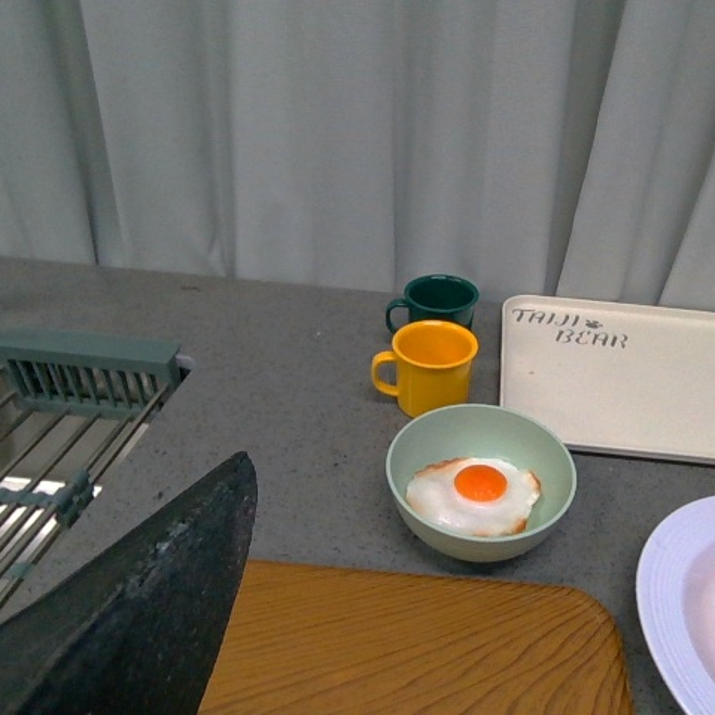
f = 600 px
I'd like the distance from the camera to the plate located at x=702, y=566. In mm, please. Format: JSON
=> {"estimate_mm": 404}
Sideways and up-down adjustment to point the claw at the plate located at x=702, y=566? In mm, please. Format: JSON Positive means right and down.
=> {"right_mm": 167, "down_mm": 254}
